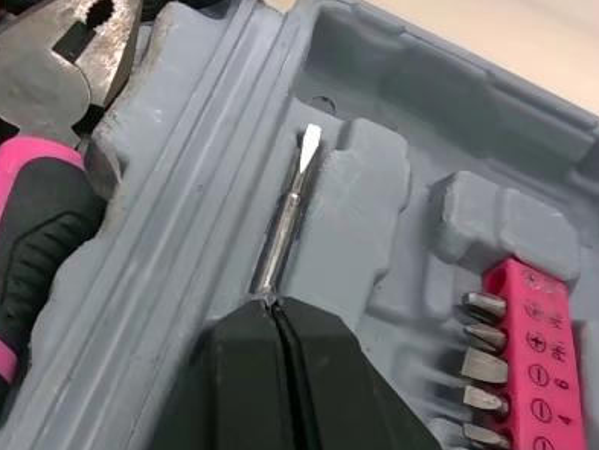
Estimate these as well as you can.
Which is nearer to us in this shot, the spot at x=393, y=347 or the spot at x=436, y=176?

the spot at x=393, y=347

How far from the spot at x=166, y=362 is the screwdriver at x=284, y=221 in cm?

4.1 cm

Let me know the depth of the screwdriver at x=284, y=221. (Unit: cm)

12.3 cm

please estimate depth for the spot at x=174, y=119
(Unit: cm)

12.8 cm

